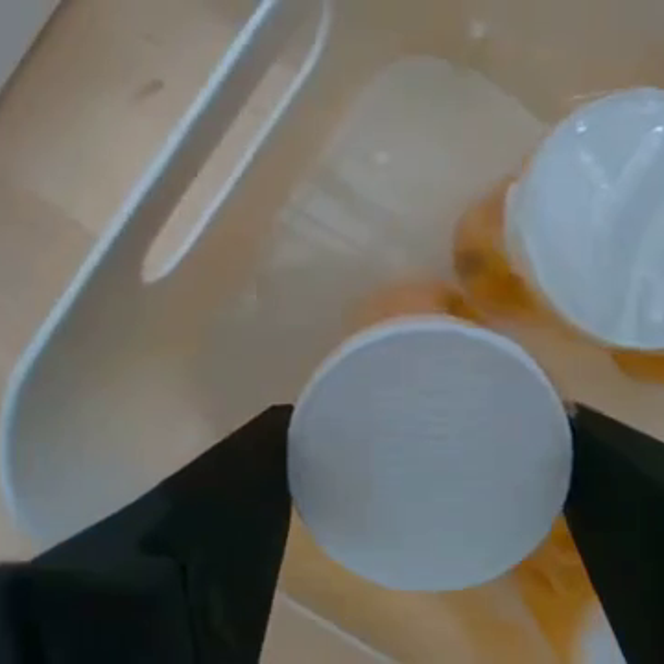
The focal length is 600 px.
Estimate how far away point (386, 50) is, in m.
0.165
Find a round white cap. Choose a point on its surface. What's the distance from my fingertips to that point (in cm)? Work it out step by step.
Where the fingertips would meet: at (431, 436), depth ≈ 10.9 cm
Round white cap: at (428, 443), depth ≈ 9.5 cm
Forward = object depth - fingertip depth = 9.5 - 10.9 = -1.4 cm
Right of the fingertips ≈ -0.2 cm
Down from the fingertips ≈ -0.1 cm
Distance = √(forward² + right² + down²) = √((-1.4)² + (-0.2)² + (-0.1)²) = 1.4 cm
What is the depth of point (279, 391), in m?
0.170
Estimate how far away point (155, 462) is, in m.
0.169
